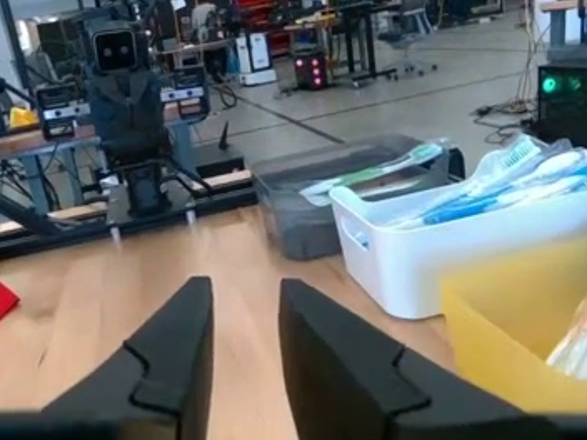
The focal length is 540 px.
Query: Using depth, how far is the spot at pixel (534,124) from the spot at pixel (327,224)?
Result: 357.2 cm
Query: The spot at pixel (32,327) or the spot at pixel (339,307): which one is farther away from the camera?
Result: the spot at pixel (32,327)
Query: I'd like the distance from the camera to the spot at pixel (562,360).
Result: 34.8 cm
